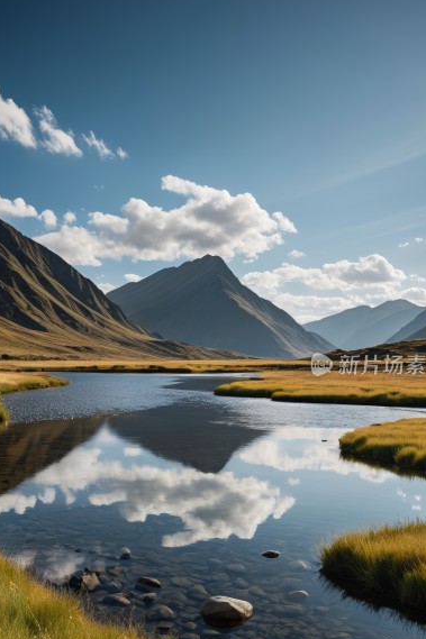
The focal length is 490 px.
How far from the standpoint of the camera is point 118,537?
14.4 m

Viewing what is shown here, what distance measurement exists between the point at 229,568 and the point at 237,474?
40.0ft

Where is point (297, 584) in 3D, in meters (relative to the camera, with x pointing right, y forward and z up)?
(2.07, 11.46, -6.56)

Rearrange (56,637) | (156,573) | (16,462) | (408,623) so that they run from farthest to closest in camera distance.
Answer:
(16,462) > (156,573) > (408,623) > (56,637)

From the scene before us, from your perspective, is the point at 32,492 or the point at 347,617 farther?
the point at 32,492

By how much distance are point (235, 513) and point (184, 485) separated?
15.4ft

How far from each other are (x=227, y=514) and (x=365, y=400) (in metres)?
50.2

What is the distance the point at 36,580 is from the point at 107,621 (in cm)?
270

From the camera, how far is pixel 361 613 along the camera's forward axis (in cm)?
1008

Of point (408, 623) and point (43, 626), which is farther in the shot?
point (408, 623)

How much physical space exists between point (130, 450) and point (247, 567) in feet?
61.9

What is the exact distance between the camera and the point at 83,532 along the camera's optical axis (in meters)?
14.7

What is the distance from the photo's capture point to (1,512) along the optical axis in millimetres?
16564

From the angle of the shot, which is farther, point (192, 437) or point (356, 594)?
point (192, 437)

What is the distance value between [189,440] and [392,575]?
80.5 ft

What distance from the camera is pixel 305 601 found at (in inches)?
416

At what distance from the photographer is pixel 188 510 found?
58.1ft

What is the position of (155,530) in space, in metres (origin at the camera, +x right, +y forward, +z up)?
(-1.87, 15.19, -6.98)

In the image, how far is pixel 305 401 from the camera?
216 feet

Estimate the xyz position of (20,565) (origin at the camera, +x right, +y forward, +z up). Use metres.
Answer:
(-4.84, 11.48, -6.26)

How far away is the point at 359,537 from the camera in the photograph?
13190 mm

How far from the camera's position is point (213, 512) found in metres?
17.5

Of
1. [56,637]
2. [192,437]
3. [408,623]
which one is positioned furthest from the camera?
[192,437]
